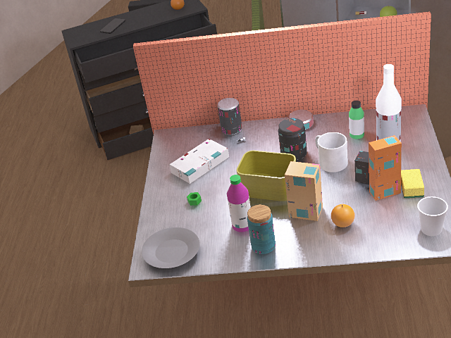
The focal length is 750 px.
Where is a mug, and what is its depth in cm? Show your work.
Pixel: (332, 151)
Edge pixels: (329, 132), (335, 171)
Span in the image = √((335 − 329)² + (171 − 132)²) = 39 px
True span ≈ 12.8 cm
Distance from the camera = focal length × true span / span in the image = 750 × 12.8 / 39 = 246.2 cm
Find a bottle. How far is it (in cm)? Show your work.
Pixel: (238, 204)
Edge pixels: (228, 204), (249, 201)
Span in the image = √((249 − 228)² + (204 − 201)²) = 21 px
True span ≈ 6.0 cm
Distance from the camera = focal length × true span / span in the image = 750 × 6.0 / 21 = 214.3 cm
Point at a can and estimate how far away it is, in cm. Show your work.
Pixel: (230, 116)
Edge pixels: (226, 98), (232, 134)
Span in the image = √((232 − 226)² + (134 − 98)²) = 36 px
True span ≈ 12.6 cm
Distance from the camera = focal length × true span / span in the image = 750 × 12.6 / 36 = 262.5 cm
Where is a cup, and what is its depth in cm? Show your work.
Pixel: (432, 215)
Edge pixels: (432, 196), (432, 235)
Span in the image = 235 − 196 = 39 px
True span ≈ 10.7 cm
Distance from the camera = focal length × true span / span in the image = 750 × 10.7 / 39 = 205.8 cm
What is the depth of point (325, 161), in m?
2.337
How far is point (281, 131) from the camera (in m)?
2.368
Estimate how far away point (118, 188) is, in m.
3.652
